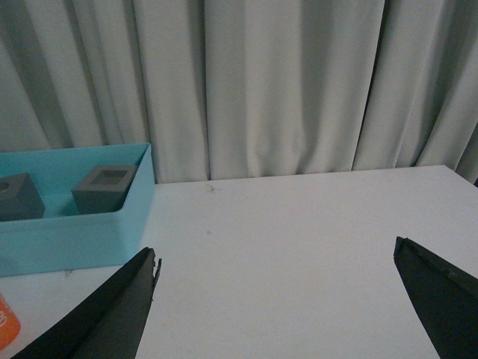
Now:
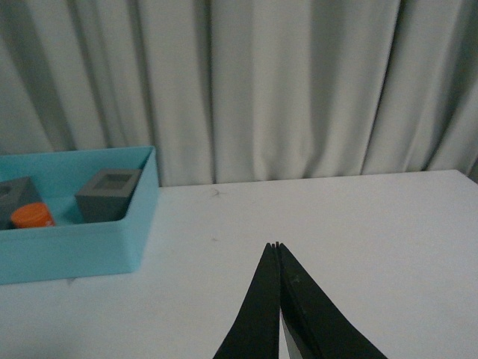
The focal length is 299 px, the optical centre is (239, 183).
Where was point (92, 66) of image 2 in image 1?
[89, 65]
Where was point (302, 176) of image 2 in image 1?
[295, 172]
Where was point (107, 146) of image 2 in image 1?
[103, 144]
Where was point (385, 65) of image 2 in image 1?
[373, 63]
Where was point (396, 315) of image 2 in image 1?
[384, 301]
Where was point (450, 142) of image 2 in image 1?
[438, 138]
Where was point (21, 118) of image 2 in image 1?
[19, 116]
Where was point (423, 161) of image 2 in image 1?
[412, 157]
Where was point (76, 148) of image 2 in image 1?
[74, 147]
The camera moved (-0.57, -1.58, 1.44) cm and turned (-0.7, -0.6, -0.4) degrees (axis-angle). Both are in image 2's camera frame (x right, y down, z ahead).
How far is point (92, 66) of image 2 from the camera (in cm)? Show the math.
In image 1: (89, 65)
Lens distortion: small
Without the rotation = (89, 65) rotated by (0.7, 0.6, 0.4) degrees = (93, 60)
Shift in y = 60 - 66 = -6 px, too small to triangulate
Depth by eye ~ 49.5 cm
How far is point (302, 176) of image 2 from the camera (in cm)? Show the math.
In image 1: (295, 172)
Lens distortion: small
Without the rotation = (295, 172) rotated by (0.7, 0.6, 0.4) degrees = (298, 169)
Shift in y = 169 - 176 = -7 px, too small to triangulate
Depth by eye ~ 67.3 cm
